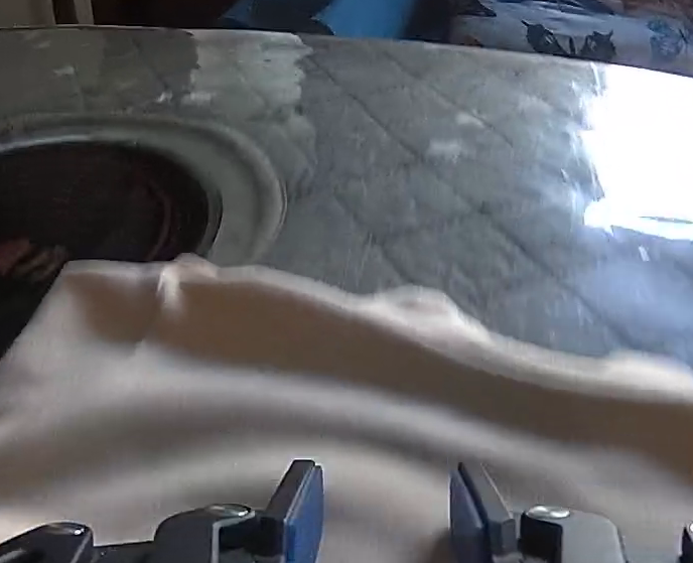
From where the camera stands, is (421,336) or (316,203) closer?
(421,336)

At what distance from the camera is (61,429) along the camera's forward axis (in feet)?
0.605

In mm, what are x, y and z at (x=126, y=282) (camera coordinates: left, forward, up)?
(70, 232, 0)

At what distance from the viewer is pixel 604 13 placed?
1.455 m

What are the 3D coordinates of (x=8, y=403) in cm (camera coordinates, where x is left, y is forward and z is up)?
(9.5, 19.2, -3.3)

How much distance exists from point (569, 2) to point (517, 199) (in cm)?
133.9

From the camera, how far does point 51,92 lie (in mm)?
502

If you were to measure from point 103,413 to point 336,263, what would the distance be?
128 millimetres

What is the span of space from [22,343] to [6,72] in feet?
1.427

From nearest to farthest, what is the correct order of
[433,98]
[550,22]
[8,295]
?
[8,295] < [433,98] < [550,22]

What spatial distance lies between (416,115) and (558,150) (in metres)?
0.088

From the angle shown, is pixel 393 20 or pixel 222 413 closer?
pixel 222 413

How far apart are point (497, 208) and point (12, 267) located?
0.218 metres

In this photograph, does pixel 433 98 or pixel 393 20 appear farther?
pixel 393 20

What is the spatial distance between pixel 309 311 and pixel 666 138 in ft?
0.879

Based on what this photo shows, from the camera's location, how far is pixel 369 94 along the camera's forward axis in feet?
1.479

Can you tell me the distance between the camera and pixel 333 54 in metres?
0.524

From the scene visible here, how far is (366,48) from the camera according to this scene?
1.747 ft

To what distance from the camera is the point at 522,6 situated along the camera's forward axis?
1.495 metres

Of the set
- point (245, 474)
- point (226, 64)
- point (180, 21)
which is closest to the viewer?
point (245, 474)

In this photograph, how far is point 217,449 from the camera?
0.185 metres

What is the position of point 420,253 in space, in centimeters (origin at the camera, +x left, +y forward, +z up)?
(-2.9, 29.7, 1.1)

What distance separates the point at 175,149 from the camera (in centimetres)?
39.9
